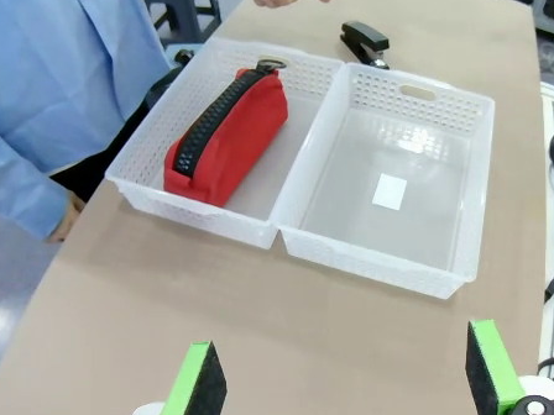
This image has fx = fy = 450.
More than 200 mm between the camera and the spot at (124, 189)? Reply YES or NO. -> YES
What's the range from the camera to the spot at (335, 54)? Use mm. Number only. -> 734
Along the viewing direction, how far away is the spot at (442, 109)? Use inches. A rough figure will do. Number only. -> 23
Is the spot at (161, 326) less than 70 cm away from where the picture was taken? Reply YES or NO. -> YES
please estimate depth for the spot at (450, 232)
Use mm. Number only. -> 527
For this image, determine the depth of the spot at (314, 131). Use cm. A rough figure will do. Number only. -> 53
